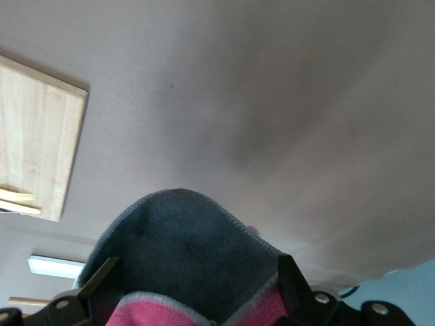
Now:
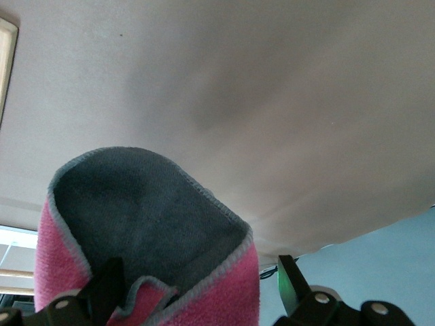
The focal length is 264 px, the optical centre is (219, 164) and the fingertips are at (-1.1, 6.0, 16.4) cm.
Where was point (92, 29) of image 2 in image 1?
[148, 84]
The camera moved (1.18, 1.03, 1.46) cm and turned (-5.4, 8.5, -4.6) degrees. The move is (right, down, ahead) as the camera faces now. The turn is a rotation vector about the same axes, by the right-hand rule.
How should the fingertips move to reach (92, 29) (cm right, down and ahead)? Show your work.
Match in image 1: (148, 84)
Lens distortion: small
Corrected for the turn = (148, 84) rotated by (5.4, -8.5, 4.6) degrees = (109, 43)
Shift in x = 109 - 92 = 17 px
Pixels from centre = 109 - 219 = -110 px
Depth = (focal length · move right - pixels from centre · move ahead) / shift = (264 · 1.18 - (-110) · 1.46) / 17 = (311.52 - (-160.6)) / 17 = 472.12 / 17 = 27.8 cm
Right of the camera ≈ -13.5 cm
Down from the camera ≈ -14.4 cm
Offset = (right, down, depth) - fingertips = (-13.5, -14.4, 27.8) - (-1.1, 6.0, 16.4) = (-12.4, -20.4, 11.4) cm
Would the fingertips close on that exact spot? no
